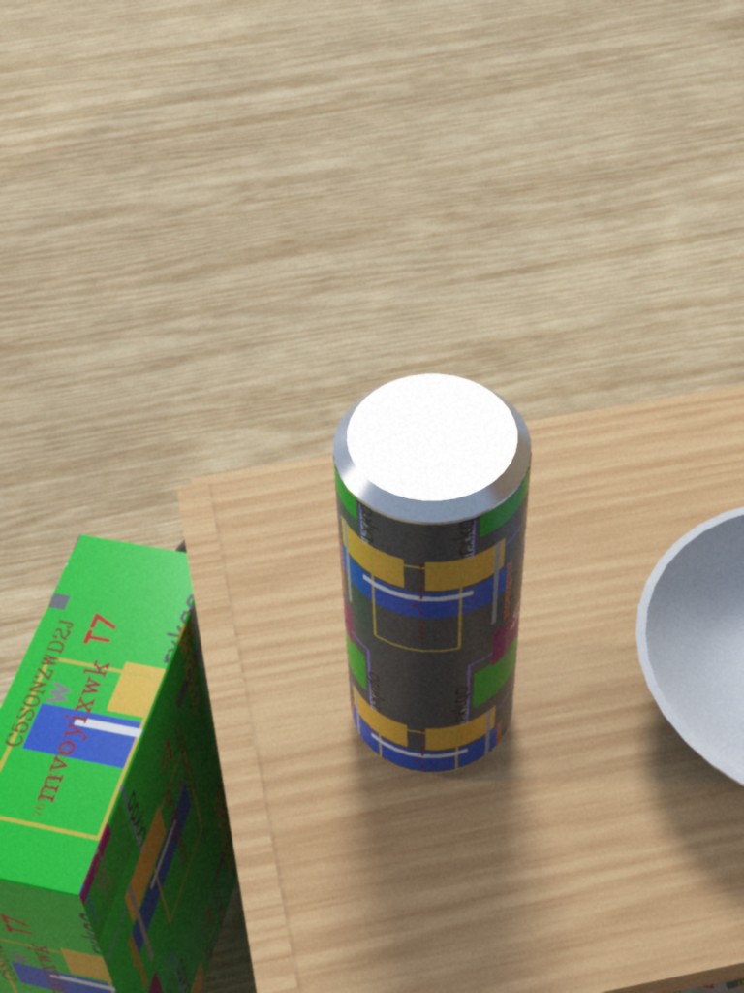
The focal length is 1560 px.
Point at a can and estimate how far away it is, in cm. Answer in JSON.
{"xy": [432, 566], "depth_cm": 41.4}
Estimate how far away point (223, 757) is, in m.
0.506
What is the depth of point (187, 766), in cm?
66.8
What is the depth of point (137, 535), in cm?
173.9
